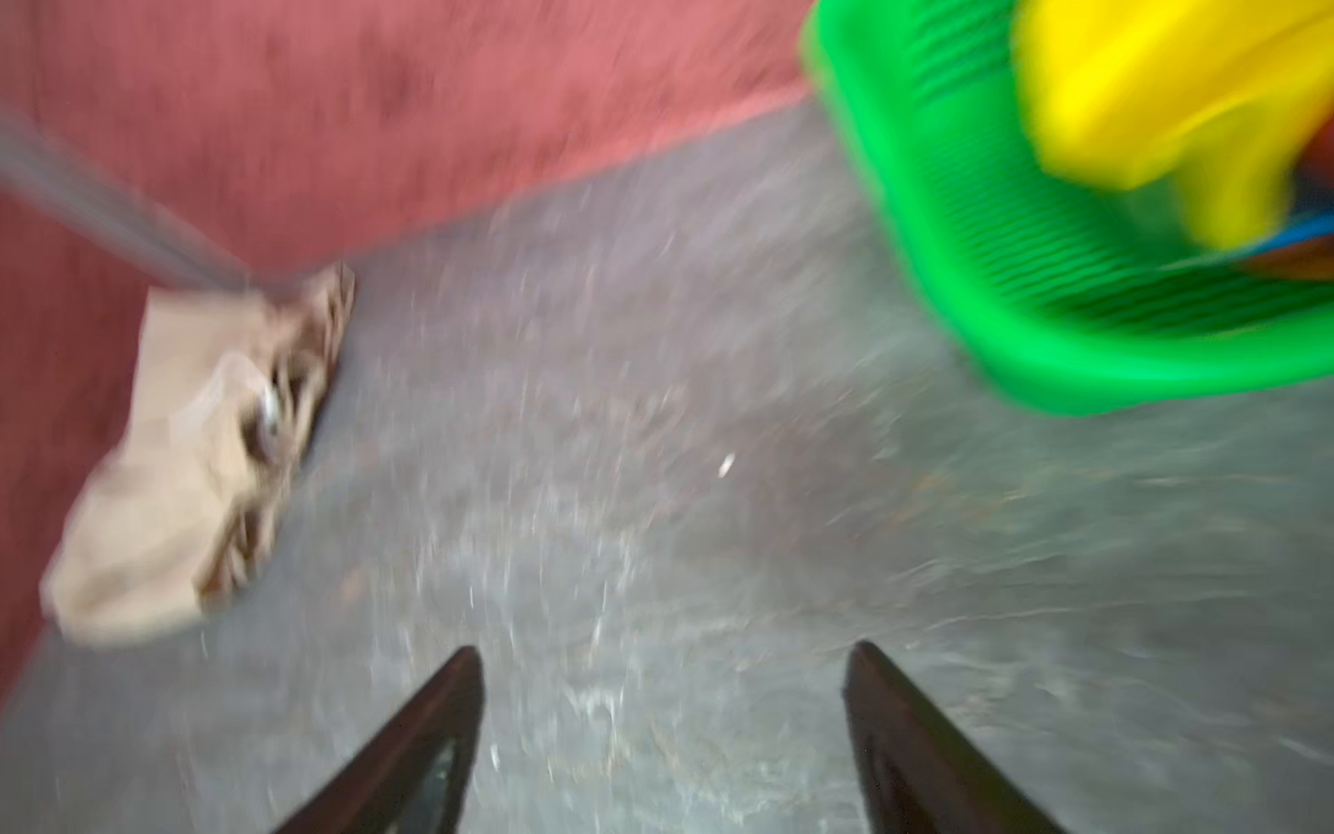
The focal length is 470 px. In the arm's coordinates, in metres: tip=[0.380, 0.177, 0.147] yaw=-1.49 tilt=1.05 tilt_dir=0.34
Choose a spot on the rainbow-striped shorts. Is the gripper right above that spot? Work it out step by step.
Rainbow-striped shorts: pixel (1155, 109)
Where the gripper would land: (782, 686)
Error right in the picture ≈ 0.165 m
Error up in the picture ≈ 0.158 m
Picture right, in the arm's axes = (cos(yaw), sin(yaw)) = (cos(-1.49), sin(-1.49)) = (0.081, -0.997)
Picture up, in the arm's axes = (-sin(yaw), cos(yaw)) = (0.997, 0.081)
Move = error right × picture right + error up × picture up = 0.165 × (0.081, -0.997) + 0.158 × (0.997, 0.081) = (0.171, -0.152) m
Target = tip + move = (0.380, 0.177) + (0.171, -0.152) = (0.551, 0.025) m
Distance to move = √(0.171² + (-0.152)²) = 0.229 m
Lined up (within 0.02 m)? 0.229 ≥ 0.02, so no
